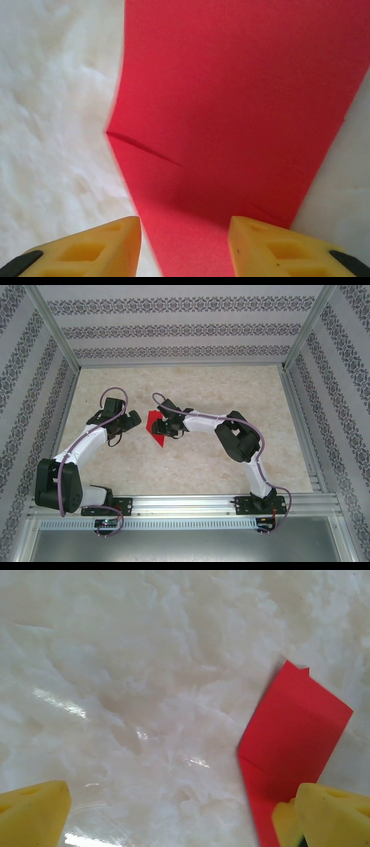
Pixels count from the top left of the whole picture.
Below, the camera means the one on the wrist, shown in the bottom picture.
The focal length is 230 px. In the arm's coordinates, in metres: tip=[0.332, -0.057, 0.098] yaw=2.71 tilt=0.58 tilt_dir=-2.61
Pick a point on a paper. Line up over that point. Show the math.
Paper: pixel (289, 734)
Going straight down, the gripper lands at: (142, 754)
Gap right in the picture: about 0.140 m
Gap up in the picture: about 0.013 m
Picture right, in the arm's axes = (cos(yaw), sin(yaw)) = (cos(2.71), sin(2.71)) = (-0.908, 0.418)
Picture up, in the arm's axes = (-sin(yaw), cos(yaw)) = (-0.418, -0.908)
Move = gap right * picture right + gap up * picture up = 0.140 * (-0.908, 0.418) + 0.013 * (-0.418, -0.908) = (-0.133, 0.047) m
Target = tip + move = (0.332, -0.057) + (-0.133, 0.047) = (0.199, -0.010) m
Distance to move = sqrt((-0.133)^2 + 0.047^2) = 0.141 m
Already lined up (within 0.02 m)? 0.141 >= 0.02, so no
